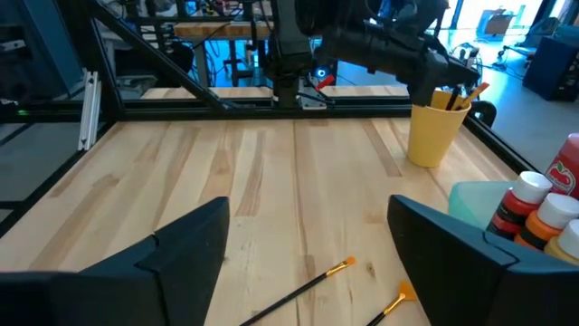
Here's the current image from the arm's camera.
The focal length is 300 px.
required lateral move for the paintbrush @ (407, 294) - Right.
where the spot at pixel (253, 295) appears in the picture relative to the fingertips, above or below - Below.
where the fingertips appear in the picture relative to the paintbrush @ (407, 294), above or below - Above.
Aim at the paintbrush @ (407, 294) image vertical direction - Down.
